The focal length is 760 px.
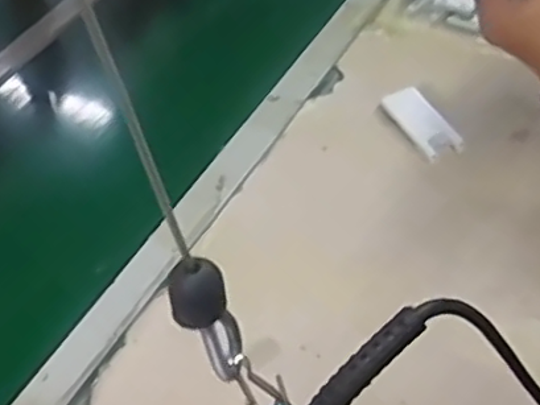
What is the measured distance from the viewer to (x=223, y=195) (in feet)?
2.315

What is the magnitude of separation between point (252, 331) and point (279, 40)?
0.700 meters

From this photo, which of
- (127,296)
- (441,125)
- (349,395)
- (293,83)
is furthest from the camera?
(293,83)

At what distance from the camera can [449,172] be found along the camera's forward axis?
690 millimetres

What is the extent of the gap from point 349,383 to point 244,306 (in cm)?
37.9

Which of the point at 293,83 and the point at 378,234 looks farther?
the point at 293,83

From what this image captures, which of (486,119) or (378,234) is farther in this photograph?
(486,119)

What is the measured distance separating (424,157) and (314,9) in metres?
0.519

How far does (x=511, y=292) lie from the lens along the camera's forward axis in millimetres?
595

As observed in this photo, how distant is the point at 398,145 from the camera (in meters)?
0.725

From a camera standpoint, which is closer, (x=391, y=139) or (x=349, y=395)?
(x=349, y=395)

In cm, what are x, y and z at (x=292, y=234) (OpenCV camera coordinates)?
(2.0, 2.8, 66.7)

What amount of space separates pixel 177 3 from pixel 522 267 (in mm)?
832

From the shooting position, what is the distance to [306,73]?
81.2cm

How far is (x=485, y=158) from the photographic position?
68.8 centimetres

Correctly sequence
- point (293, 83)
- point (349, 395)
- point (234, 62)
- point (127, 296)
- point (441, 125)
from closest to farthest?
point (349, 395)
point (127, 296)
point (441, 125)
point (293, 83)
point (234, 62)

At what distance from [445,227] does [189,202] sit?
0.236 meters

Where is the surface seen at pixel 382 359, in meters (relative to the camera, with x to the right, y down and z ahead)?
(0.035, 0.049, 0.235)

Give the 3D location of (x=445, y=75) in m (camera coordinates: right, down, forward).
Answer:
(0.178, -0.128, 0.771)

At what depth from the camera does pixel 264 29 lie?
120.3cm

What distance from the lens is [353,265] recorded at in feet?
2.105

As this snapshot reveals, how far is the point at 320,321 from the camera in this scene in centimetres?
60.5

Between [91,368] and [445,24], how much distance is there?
538 millimetres
